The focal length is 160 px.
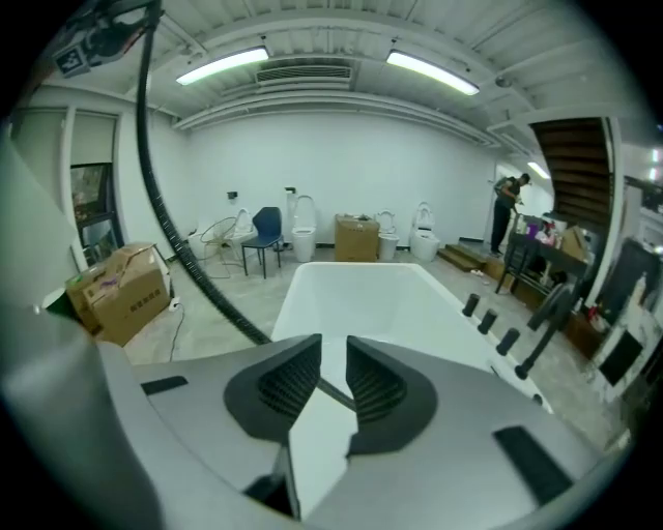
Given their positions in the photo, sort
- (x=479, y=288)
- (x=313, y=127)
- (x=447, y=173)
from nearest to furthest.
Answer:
(x=479, y=288), (x=313, y=127), (x=447, y=173)

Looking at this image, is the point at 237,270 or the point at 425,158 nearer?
the point at 237,270

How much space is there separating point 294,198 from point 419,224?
223.2 centimetres

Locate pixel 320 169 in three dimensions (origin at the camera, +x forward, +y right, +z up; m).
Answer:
(2.317, -0.228, 1.547)

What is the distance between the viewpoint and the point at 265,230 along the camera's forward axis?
6.288 ft

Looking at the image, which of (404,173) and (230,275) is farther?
(404,173)

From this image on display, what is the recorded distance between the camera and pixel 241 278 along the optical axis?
5.761 ft

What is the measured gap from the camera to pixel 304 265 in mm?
832

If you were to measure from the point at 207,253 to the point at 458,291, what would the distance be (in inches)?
146.74

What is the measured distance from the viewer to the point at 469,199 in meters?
2.49

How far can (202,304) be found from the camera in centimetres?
127.5

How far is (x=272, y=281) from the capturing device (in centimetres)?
175.4

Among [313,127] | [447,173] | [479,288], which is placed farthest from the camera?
[447,173]

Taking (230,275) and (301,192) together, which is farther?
(301,192)

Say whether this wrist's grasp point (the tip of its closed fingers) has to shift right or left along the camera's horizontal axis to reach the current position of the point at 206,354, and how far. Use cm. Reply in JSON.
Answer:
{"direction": "left", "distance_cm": 91.3}

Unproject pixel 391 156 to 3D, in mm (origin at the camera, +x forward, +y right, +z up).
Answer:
(2237, 951, 1800)

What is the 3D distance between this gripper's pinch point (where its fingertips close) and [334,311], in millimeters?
808

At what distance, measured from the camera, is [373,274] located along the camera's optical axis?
86.3 cm

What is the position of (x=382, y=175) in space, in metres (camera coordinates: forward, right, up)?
(2.363, 0.814, 1.489)

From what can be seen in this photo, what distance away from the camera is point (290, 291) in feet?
2.02

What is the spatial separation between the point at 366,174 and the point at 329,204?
0.80 meters

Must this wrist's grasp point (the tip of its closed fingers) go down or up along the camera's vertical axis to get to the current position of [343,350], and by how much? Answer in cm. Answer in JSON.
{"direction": "down", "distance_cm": 45.1}

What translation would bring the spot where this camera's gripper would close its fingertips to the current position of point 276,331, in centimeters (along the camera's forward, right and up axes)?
(30.9, -16.3, -14.6)

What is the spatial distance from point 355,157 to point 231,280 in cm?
258.6

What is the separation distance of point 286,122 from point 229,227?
2.06 metres

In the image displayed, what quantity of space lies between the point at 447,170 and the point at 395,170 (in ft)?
3.58

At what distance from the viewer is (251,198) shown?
2445mm
